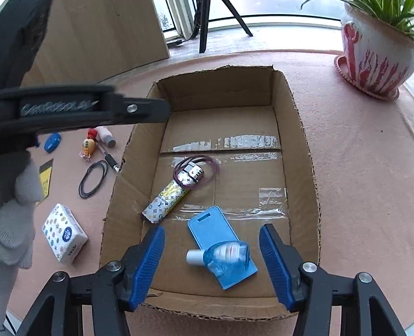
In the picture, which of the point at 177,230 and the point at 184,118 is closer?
the point at 177,230

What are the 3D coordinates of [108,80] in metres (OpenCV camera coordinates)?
(-0.247, -0.220, 0.420)

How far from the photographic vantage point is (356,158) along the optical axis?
19.5cm

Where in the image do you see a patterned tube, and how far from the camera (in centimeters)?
[165, 202], 19.8 centimeters

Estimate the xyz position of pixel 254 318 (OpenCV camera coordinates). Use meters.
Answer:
(0.029, 0.091, 0.093)

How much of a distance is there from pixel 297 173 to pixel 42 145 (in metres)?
0.512

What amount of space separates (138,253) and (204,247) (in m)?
0.101

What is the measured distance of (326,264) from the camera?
0.150m

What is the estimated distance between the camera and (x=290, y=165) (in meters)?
0.187

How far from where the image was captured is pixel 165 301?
12.7 cm

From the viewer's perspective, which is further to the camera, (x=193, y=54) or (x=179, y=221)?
(x=193, y=54)

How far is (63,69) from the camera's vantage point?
1.237 feet

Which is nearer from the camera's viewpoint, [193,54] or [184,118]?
[184,118]

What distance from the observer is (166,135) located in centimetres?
25.9

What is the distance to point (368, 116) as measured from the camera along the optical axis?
0.220 meters

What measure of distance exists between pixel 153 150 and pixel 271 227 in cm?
17.4

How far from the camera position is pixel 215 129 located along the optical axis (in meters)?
0.248

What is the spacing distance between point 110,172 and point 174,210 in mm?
121
